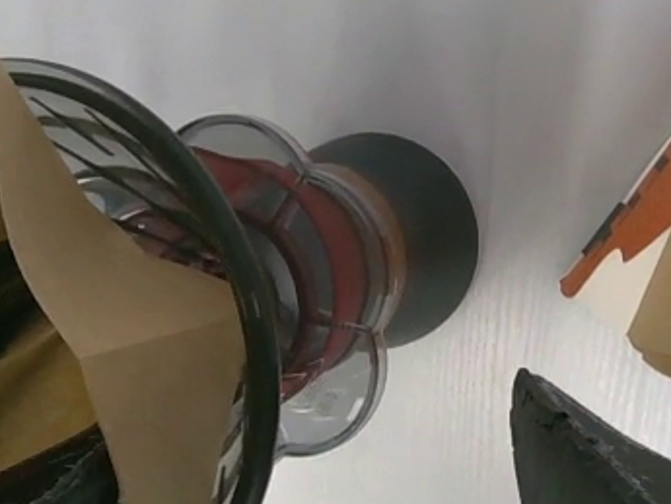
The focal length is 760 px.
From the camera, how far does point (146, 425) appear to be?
111mm

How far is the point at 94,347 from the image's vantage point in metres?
0.101

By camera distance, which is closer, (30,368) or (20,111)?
(20,111)

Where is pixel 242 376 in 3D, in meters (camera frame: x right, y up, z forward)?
(-0.015, -0.020, 0.123)

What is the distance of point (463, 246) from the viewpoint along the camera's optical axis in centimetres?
30.8

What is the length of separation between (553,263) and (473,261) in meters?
0.032

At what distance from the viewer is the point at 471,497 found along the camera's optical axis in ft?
1.074

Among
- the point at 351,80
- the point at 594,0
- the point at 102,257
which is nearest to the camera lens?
the point at 102,257

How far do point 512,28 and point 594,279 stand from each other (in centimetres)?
10.4

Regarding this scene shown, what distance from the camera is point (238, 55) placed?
34.6cm

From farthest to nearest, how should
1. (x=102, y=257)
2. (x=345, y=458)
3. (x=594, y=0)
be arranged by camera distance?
(x=345, y=458)
(x=594, y=0)
(x=102, y=257)

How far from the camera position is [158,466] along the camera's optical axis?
0.107m

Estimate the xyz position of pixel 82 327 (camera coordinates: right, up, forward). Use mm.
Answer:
(-34, -10, 103)

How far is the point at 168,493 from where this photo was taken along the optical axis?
10.8cm

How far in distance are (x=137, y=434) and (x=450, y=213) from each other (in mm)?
215

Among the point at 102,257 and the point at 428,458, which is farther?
the point at 428,458

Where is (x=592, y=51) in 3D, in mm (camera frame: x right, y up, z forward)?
(98, 76, 289)

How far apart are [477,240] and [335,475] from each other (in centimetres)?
13.0

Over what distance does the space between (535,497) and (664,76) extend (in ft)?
0.682

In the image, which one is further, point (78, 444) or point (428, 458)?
point (428, 458)

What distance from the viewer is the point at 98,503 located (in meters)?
0.092

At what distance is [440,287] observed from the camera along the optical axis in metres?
0.303
